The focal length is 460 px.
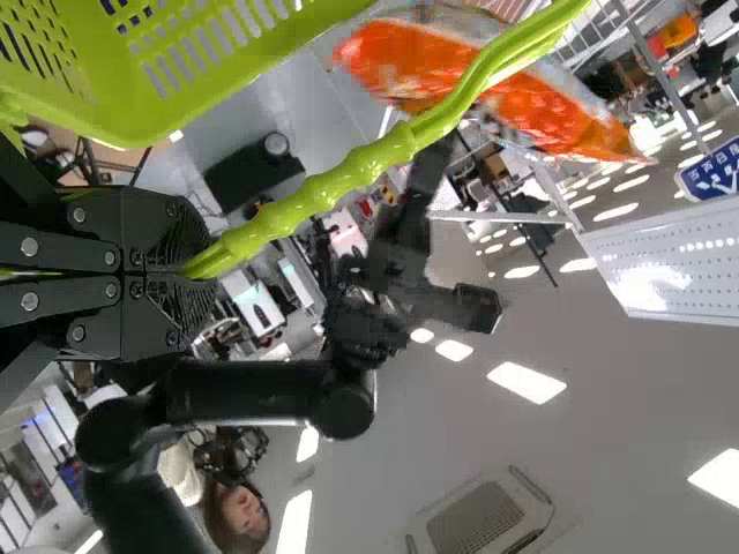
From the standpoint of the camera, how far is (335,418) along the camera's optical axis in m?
0.490

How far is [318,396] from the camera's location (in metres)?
0.490

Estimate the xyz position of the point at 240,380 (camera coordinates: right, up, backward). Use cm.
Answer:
(-14.3, -12.1, -50.6)

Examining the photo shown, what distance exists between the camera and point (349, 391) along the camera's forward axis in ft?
1.591

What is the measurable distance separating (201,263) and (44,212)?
2.74 inches

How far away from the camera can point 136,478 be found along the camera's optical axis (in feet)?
1.672

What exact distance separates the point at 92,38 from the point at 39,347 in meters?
0.296

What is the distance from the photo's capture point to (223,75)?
13.76 inches

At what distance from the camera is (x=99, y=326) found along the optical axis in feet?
0.484

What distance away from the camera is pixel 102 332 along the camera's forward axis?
0.148 meters

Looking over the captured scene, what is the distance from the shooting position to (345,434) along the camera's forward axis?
1.622 feet

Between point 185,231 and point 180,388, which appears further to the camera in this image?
point 180,388

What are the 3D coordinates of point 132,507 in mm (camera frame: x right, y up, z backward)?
(-262, -261, -498)

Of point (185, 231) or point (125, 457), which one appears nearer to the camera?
point (185, 231)

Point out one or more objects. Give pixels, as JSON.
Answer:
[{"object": "green handle", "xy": [345, 171]}]

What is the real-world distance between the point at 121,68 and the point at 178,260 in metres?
0.237

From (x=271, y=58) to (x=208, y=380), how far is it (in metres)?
0.344
